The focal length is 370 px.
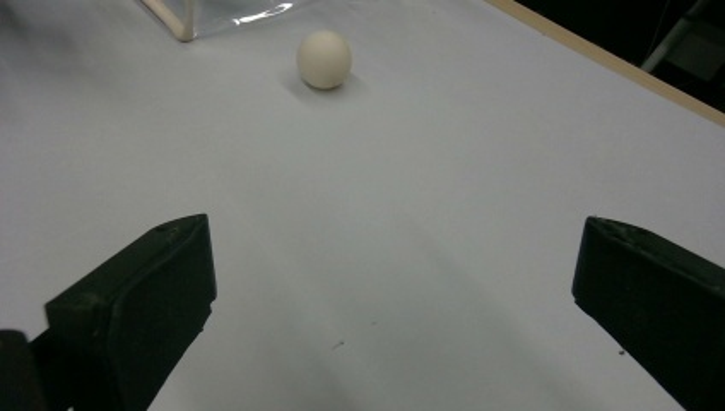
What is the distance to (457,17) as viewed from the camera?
0.39 metres

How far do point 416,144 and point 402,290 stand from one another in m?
0.11

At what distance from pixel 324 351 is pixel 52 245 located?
0.14m

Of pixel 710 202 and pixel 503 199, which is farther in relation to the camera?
pixel 710 202

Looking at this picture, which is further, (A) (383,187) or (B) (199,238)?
(A) (383,187)

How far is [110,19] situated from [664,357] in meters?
0.39

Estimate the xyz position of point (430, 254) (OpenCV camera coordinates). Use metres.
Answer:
(0.037, 0.027, 0.200)

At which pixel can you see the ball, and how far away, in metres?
(325, 59), 0.254 metres

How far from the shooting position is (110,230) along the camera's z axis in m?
0.18

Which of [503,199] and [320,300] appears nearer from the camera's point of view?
[320,300]

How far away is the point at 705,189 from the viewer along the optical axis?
0.876 ft

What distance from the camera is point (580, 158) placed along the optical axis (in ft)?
0.88

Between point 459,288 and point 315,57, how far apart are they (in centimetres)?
17.8

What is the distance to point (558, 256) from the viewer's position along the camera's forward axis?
0.21 m

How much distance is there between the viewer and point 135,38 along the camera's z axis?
286 mm

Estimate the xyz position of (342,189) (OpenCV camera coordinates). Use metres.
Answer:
(-0.011, -0.009, 0.220)

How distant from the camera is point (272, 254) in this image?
187 mm

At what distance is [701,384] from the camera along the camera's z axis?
63 millimetres
